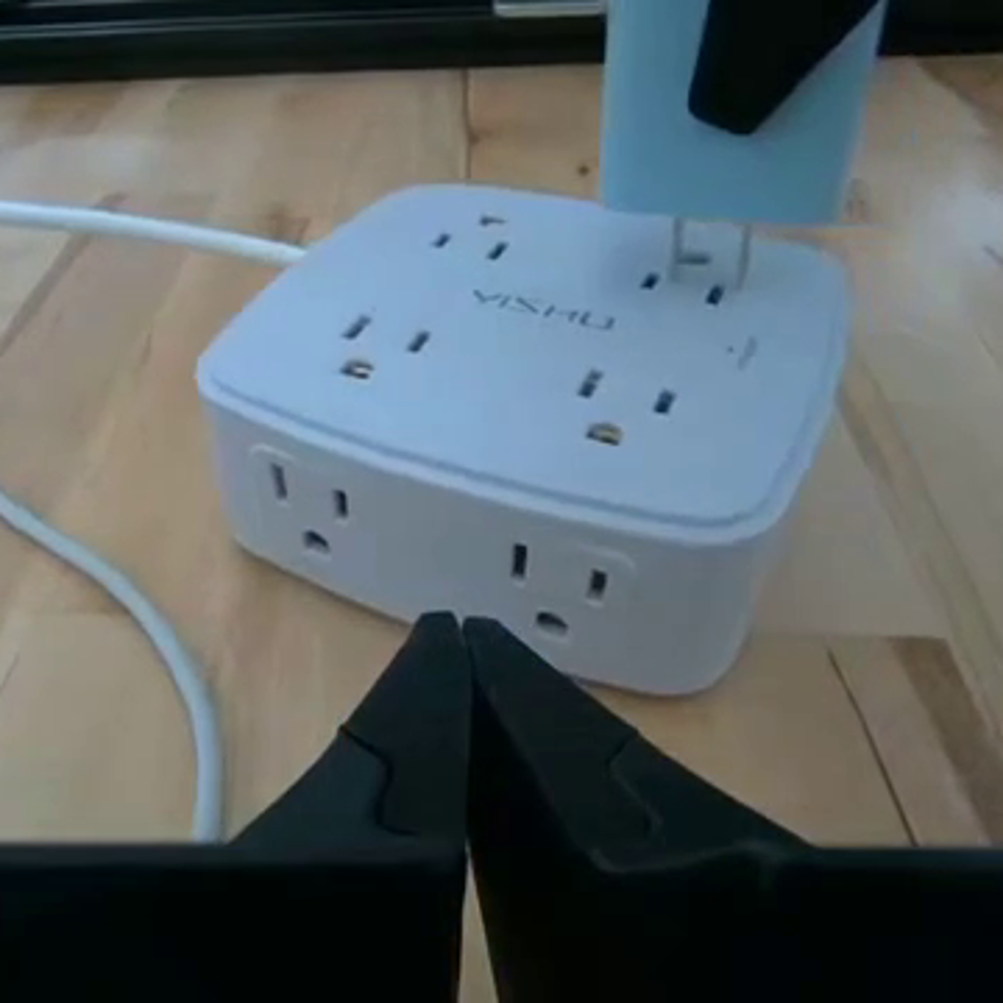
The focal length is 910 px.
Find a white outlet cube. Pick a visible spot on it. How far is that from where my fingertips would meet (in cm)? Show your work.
Where the fingertips would meet: pixel (467, 667), depth ≈ 11.0 cm
White outlet cube: pixel (530, 419), depth ≈ 14.8 cm
Ahead = object depth - fingertip depth = 14.8 - 11.0 = 3.8 cm
Right of the fingertips ≈ 1.4 cm
Down from the fingertips ≈ -3.4 cm
Total distance = √(ahead² + right² + down²) = √(3.8² + 1.4² + (-3.4)²) = 5.3 cm
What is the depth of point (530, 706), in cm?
8.1
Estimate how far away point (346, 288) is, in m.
0.176
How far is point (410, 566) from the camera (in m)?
0.158
